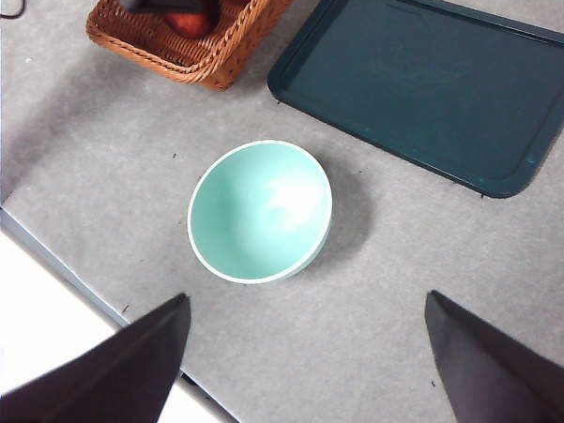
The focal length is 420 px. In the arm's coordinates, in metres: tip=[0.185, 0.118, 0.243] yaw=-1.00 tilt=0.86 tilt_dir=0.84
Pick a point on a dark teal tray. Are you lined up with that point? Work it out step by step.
Dark teal tray: pixel (465, 92)
Spot straight below the gripper: (394, 369)
Gap right in the image ≈ 0.082 m
Gap up in the image ≈ 0.229 m
Image right, in the arm's axes = (cos(yaw), sin(yaw)) = (cos(-1.00), sin(-1.00)) = (0.540, -0.841)
Image up, in the arm's axes = (-sin(yaw), cos(yaw)) = (0.841, 0.540)
Move = gap right · image right + gap up · image up = 0.082 · (0.540, -0.841) + 0.229 · (0.841, 0.540) = (0.237, 0.055) m
New position = tip + move = (0.185, 0.118) + (0.237, 0.055) = (0.422, 0.173) m
Distance to move = √(0.237² + 0.055²) = 0.243 m
Lined up (within 0.02 m)? 0.243 ≥ 0.02, so no
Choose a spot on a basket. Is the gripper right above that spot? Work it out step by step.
Basket: pixel (211, 60)
Spot straight below the gripper: (394, 369)
Gap right in the image ≈ -0.139 m
Gap up in the image ≈ 0.264 m
Image right, in the arm's axes = (cos(yaw), sin(yaw)) = (cos(-1.00), sin(-1.00)) = (0.540, -0.841)
Image up, in the arm's axes = (-sin(yaw), cos(yaw)) = (0.841, 0.540)
Move = gap right · image right + gap up · image up = -0.139 · (0.540, -0.841) + 0.264 · (0.841, 0.540) = (0.147, 0.259) m
New position = tip + move = (0.185, 0.118) + (0.147, 0.259) = (0.332, 0.377) m
Distance to move = √(0.147² + 0.259²) = 0.298 m
Lined up (within 0.02 m)? 0.298 ≥ 0.02, so no
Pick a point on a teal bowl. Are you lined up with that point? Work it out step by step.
Teal bowl: pixel (259, 212)
Spot straight below the gripper: (394, 369)
Gap right in the image ≈ -0.109 m
Gap up in the image ≈ 0.133 m
Image right, in the arm's axes = (cos(yaw), sin(yaw)) = (cos(-1.00), sin(-1.00)) = (0.540, -0.841)
Image up, in the arm's axes = (-sin(yaw), cos(yaw)) = (0.841, 0.540)
Move = gap right · image right + gap up · image up = -0.109 · (0.540, -0.841) + 0.133 · (0.841, 0.540) = (0.053, 0.163) m
New position = tip + move = (0.185, 0.118) + (0.053, 0.163) = (0.238, 0.281) m
Distance to move = √(0.053² + 0.163²) = 0.171 m
Lined up (within 0.02 m)? 0.171 ≥ 0.02, so no
